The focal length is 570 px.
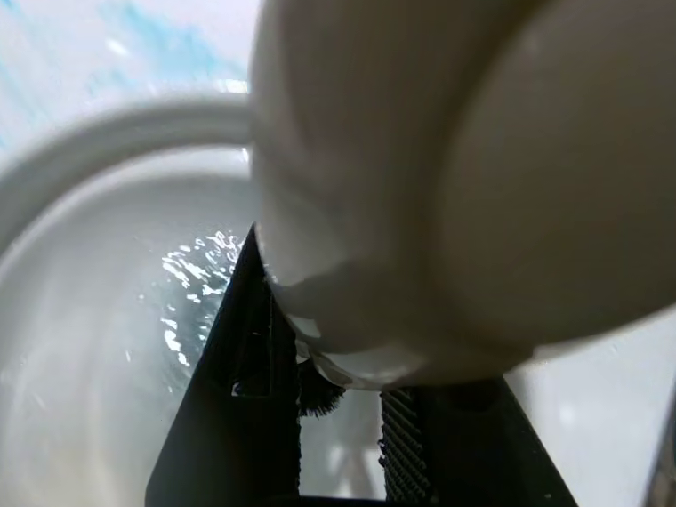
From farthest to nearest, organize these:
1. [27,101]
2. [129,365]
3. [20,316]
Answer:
[129,365], [20,316], [27,101]

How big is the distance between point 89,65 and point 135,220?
11.0 centimetres

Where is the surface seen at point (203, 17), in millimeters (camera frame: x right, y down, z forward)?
(-58, -101, 243)

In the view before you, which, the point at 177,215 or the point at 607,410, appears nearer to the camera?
the point at 607,410

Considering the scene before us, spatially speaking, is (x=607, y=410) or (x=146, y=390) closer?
(x=607, y=410)

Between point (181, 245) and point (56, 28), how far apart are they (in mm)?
162

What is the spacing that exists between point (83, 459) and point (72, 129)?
21.5cm

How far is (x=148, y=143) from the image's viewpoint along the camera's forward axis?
0.896 feet

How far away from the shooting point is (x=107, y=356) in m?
0.356

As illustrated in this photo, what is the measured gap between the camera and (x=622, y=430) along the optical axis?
257 millimetres

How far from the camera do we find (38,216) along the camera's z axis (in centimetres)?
27.7

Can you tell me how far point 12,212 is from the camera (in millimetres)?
252

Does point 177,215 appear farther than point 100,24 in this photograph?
Yes

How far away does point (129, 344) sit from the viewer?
14.55 inches

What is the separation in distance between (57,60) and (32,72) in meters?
0.012

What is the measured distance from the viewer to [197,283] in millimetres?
398

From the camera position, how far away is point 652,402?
0.261 metres

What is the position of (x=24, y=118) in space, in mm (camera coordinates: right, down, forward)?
(-130, -56, 227)

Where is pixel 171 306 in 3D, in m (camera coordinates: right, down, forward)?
(-0.116, 0.036, 0.393)

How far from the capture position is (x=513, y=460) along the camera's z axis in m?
0.082

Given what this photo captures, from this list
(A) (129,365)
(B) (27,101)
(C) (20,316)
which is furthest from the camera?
(A) (129,365)

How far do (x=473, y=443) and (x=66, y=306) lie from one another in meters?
0.301

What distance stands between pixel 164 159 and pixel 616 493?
10.24 inches
